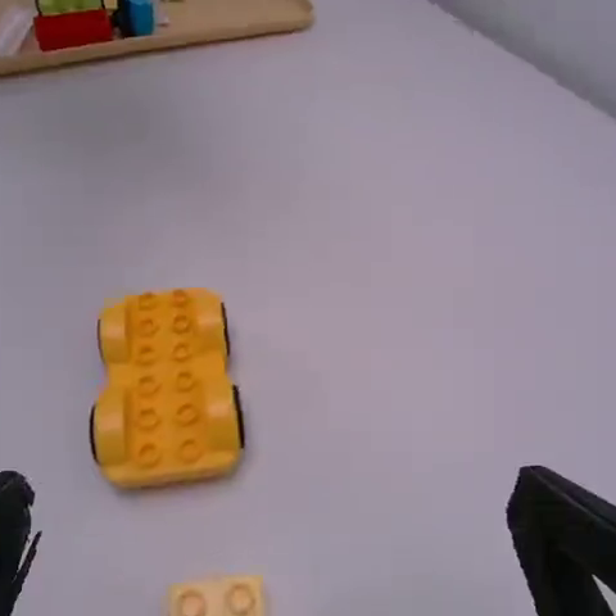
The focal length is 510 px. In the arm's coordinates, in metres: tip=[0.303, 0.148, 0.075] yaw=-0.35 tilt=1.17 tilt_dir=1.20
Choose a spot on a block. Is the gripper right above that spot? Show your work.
Block: pixel (218, 597)
Where the gripper would land: (262, 608)
Offset right in the image ≈ -0.015 m
Offset up in the image ≈ 0.003 m
Image right, in the arm's axes = (cos(yaw), sin(yaw)) = (cos(-0.35), sin(-0.35)) = (0.939, -0.343)
Image up, in the arm's axes = (-sin(yaw), cos(yaw)) = (0.343, 0.939)
Move = offset right * image right + offset up * image up = -0.015 * (0.939, -0.343) + 0.003 * (0.343, 0.939) = (-0.013, 0.008) m
New position = tip + move = (0.303, 0.148) + (-0.013, 0.008) = (0.290, 0.156) m
Distance to move = sqrt((-0.013)^2 + 0.008^2) = 0.015 m
Lined up (within 0.02 m)? 0.015 < 0.02, so yes
